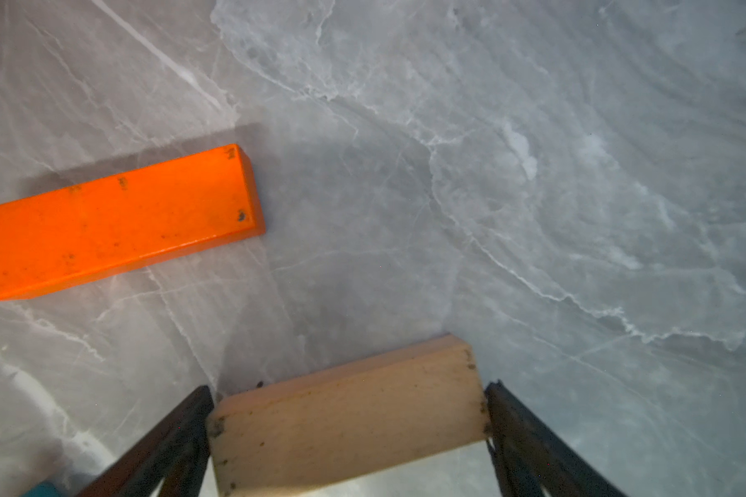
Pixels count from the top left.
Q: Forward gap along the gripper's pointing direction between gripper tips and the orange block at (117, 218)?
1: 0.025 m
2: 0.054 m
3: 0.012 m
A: 1
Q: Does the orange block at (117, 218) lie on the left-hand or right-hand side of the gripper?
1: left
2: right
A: 1
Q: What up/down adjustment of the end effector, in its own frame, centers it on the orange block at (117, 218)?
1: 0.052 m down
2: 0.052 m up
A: 2
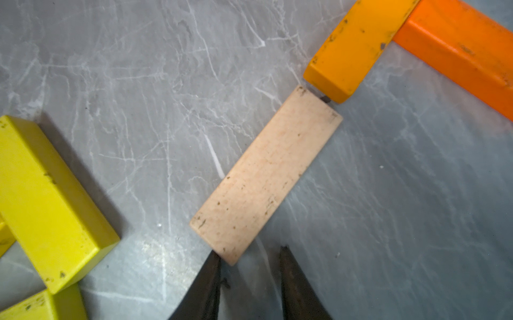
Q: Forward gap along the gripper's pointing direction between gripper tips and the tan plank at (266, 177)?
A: 0.017 m
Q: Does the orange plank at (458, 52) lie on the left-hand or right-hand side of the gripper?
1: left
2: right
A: 2
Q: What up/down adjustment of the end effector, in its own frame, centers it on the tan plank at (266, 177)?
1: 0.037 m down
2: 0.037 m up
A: 2
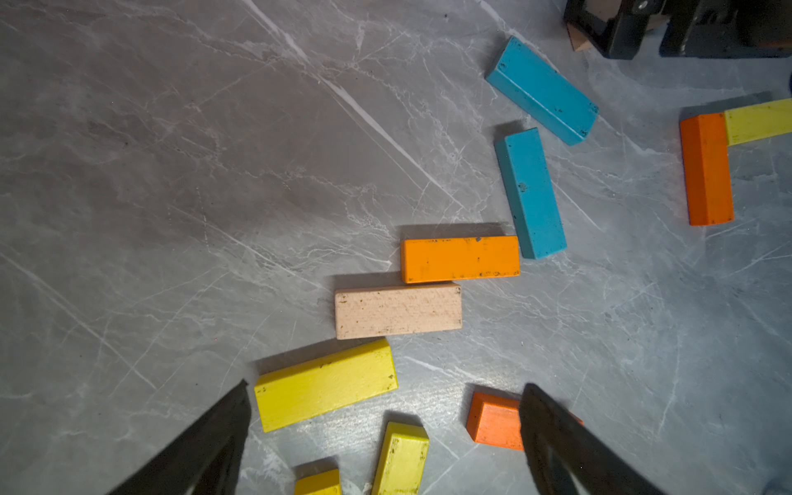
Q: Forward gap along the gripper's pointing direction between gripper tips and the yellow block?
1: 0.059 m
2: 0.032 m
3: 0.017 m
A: 1
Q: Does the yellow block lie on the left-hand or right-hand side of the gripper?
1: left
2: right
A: 1
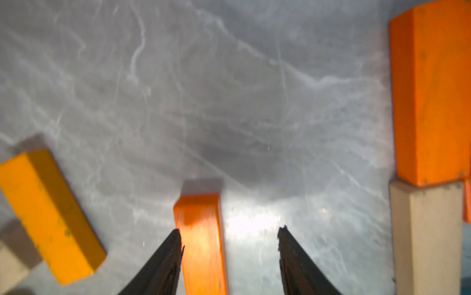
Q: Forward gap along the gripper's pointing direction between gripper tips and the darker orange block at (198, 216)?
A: 0.014 m
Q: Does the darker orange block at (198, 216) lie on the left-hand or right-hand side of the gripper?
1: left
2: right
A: 1
